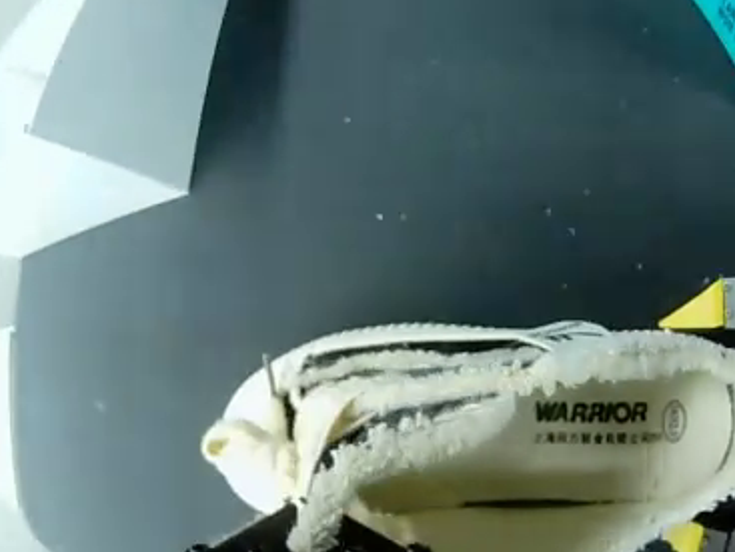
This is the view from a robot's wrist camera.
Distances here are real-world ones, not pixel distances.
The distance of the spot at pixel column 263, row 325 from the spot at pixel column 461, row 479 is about 0.15 m.
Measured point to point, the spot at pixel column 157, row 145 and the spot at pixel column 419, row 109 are 0.19 m apart.
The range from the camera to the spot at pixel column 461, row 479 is 0.17 m.
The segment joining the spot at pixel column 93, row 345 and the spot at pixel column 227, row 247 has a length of 0.18 m.
